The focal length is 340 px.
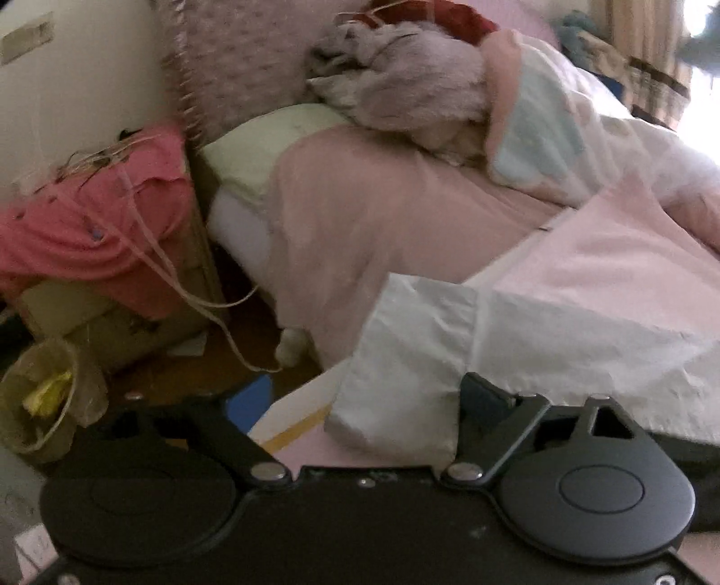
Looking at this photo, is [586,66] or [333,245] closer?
[333,245]

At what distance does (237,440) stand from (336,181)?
43.0cm

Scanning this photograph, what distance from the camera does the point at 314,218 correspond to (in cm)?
45.1

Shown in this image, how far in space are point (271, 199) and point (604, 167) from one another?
0.518 metres

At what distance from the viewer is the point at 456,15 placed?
0.560 metres

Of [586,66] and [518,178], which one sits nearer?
[518,178]

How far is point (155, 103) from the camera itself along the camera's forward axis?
515mm

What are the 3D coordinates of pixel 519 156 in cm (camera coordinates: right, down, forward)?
(21.4, -19.7, 41.6)

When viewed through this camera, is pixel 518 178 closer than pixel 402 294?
No

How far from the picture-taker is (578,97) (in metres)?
0.438

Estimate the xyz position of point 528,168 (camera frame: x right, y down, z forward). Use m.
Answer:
(0.225, -0.179, 0.414)

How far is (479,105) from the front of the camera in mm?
428

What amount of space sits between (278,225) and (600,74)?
2.266 meters

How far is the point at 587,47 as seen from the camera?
1369 millimetres

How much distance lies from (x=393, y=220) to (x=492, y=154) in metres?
0.189

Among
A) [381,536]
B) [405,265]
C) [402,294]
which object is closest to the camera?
[381,536]

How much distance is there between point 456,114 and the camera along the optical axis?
423 millimetres

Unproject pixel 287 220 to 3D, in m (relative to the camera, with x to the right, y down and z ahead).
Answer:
(-0.117, -0.107, 0.468)

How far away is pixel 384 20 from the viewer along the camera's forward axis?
550 mm

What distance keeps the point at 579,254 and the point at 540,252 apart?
4.8cm

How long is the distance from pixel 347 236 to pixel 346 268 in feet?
0.137

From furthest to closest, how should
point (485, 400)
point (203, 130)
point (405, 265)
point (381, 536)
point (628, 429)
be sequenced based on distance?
point (203, 130) > point (405, 265) > point (485, 400) > point (628, 429) > point (381, 536)

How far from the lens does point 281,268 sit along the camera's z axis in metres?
0.493
